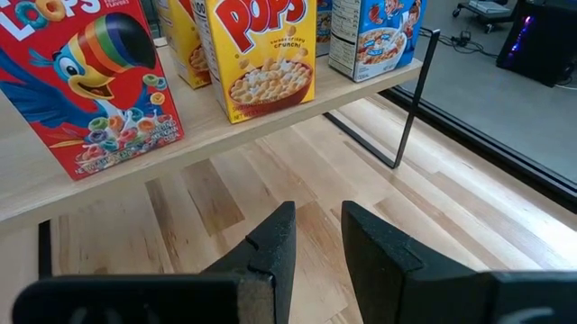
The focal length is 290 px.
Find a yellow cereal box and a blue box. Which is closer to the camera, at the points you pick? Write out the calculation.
Yellow cereal box: at (257, 31), depth ≈ 18.6 cm
Blue box: at (375, 25), depth ≈ 23.5 cm
Depths: 18.6 < 23.5
Answer: yellow cereal box
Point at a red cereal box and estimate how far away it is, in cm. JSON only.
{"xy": [83, 81], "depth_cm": 15.2}
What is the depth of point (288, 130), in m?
0.46
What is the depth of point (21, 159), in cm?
19.7
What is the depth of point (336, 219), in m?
0.34
